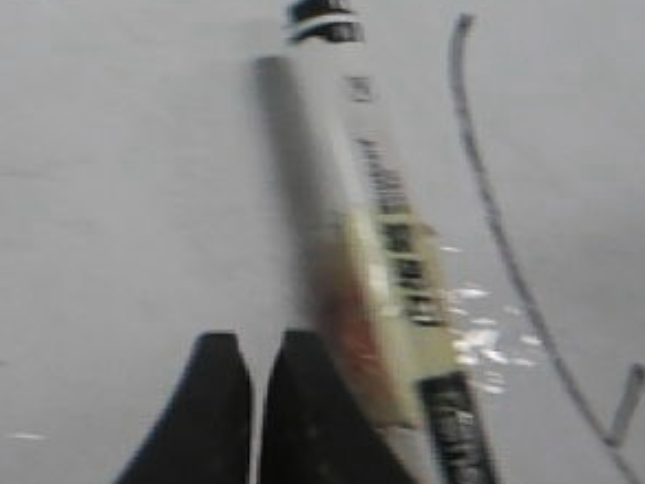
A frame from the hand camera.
the point at (637, 412) or the point at (261, 7) in front ... The point at (261, 7).
more distant: the point at (361, 451) or the point at (206, 109) ... The point at (206, 109).
closer one (the point at (575, 62), the point at (67, 314)) ... The point at (67, 314).
